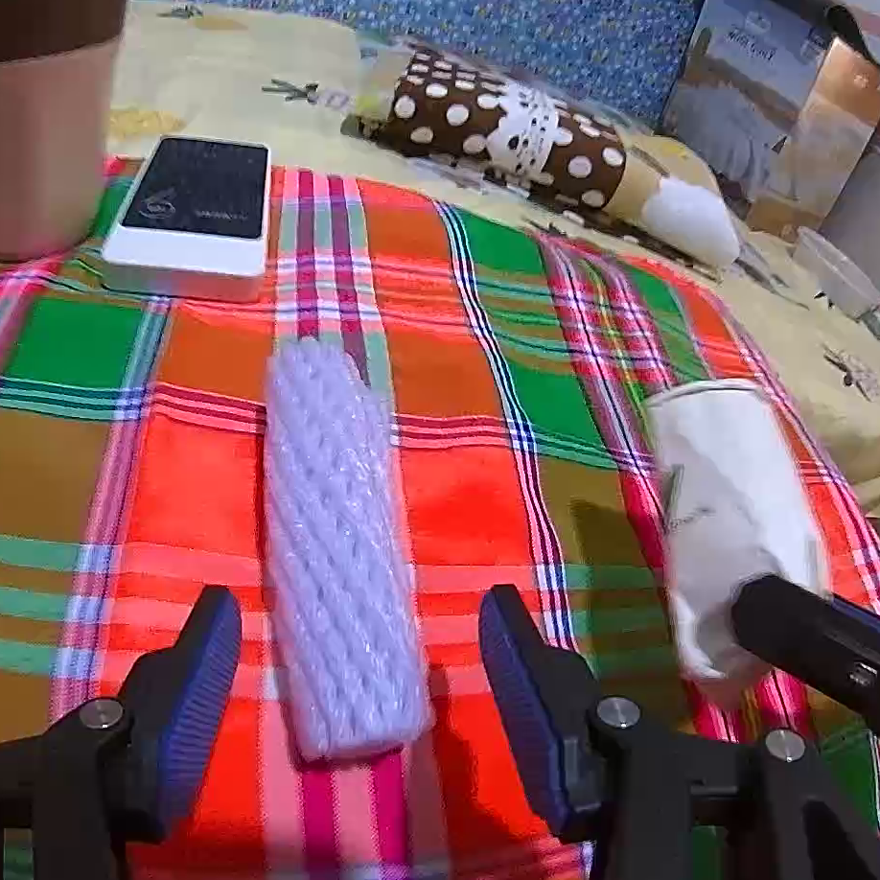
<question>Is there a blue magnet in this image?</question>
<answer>no</answer>
<question>Locate a printed box with one point.</question>
<answer>x=773, y=99</answer>
<question>Give the pixel coordinates of a white power bank.</question>
<answer>x=194, y=211</answer>
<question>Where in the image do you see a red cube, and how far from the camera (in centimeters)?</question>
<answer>I can't answer that: there isn't a red cube in the photo.</answer>
<question>What distance separates the cup @ x=726, y=512 from the camera?</question>
<answer>About 13 cm.</answer>
<question>Is there a brown polka-dot pillow in view?</question>
<answer>yes</answer>
